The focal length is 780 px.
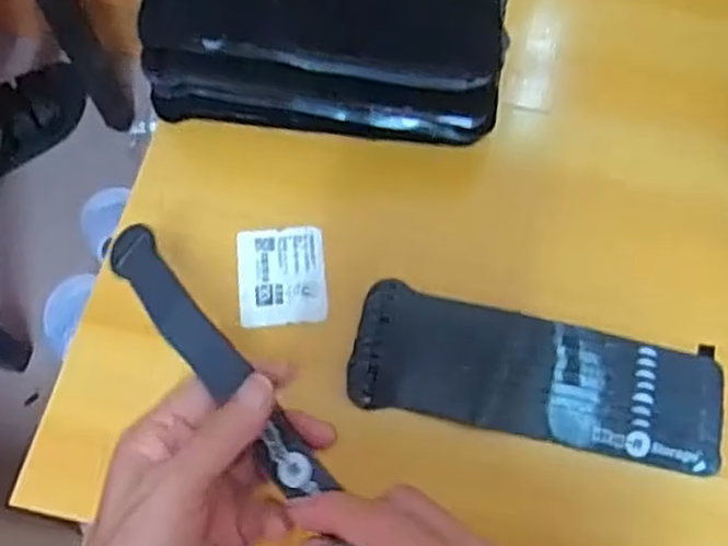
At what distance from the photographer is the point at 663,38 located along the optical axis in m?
0.518

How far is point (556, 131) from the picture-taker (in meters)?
0.501

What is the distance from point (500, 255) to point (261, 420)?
222 millimetres

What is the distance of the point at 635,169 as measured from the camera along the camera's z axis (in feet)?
1.612

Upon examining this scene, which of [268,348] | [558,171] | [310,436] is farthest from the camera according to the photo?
[558,171]

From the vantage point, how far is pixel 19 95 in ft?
3.532

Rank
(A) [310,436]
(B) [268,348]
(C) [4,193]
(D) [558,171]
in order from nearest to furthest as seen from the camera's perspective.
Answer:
1. (A) [310,436]
2. (B) [268,348]
3. (D) [558,171]
4. (C) [4,193]

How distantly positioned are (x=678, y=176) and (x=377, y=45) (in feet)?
0.675

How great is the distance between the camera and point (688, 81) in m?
0.507

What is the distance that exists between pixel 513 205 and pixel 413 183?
6.5 centimetres

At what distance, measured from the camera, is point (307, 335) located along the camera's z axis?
0.441 m

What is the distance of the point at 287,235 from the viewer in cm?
46.0

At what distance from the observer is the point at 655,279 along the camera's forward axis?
1.507 feet

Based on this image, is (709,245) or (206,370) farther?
(709,245)

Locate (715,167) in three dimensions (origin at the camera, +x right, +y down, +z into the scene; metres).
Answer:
(0.221, -0.066, 0.483)

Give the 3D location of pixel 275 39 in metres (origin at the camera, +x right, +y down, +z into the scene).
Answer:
(-0.049, -0.129, 0.440)

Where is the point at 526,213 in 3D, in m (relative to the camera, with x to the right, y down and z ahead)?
(0.101, -0.037, 0.483)

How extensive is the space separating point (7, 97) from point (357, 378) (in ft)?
2.806

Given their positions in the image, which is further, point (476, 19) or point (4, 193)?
point (4, 193)

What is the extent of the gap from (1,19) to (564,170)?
33.87 inches

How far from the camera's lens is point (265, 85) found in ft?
1.499

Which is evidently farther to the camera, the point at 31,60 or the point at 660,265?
the point at 31,60

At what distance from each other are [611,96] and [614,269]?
121mm
